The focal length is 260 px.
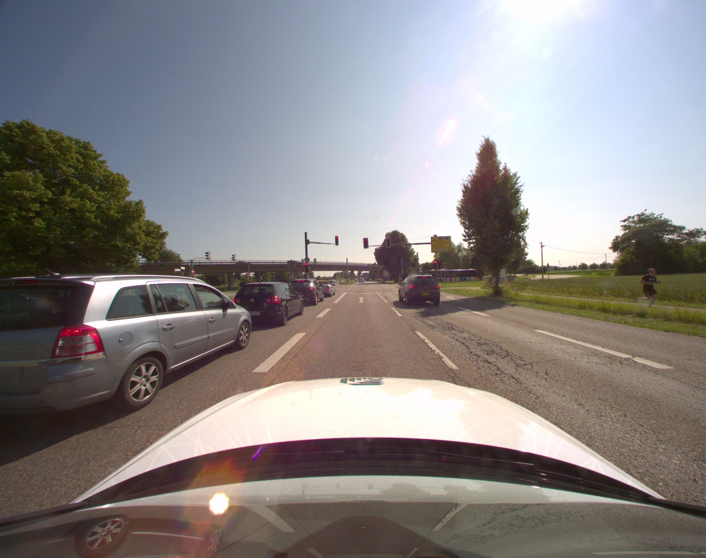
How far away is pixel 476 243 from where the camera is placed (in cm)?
2075

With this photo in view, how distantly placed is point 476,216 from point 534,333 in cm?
1378

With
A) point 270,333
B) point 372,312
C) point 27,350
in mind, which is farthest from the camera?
point 372,312

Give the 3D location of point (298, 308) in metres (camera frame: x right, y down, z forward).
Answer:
(-2.39, 1.24, 10.71)

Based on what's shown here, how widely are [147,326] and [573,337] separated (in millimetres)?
8459

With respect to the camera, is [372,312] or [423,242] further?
[423,242]

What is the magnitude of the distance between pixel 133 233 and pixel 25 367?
25882mm

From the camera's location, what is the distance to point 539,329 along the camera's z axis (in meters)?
7.28

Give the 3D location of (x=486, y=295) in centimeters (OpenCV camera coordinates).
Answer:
(974, 136, 2009)

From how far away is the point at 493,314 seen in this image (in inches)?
408

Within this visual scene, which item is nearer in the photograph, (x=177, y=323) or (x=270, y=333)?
(x=177, y=323)

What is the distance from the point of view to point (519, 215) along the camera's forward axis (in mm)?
21116

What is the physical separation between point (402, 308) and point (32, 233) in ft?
80.8

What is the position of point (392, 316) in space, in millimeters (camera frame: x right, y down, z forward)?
(1341, 1498, 10254)

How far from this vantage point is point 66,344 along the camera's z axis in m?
2.55

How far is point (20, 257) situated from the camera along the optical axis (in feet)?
65.0

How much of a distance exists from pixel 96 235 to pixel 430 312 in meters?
25.0

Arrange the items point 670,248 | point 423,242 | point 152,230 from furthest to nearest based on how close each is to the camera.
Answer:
point 670,248, point 423,242, point 152,230

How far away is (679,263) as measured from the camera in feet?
126

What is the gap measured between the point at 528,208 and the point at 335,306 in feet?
48.6

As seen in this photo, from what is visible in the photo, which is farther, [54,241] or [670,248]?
[670,248]

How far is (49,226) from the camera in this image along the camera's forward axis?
18.4 meters

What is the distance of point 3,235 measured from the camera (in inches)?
672
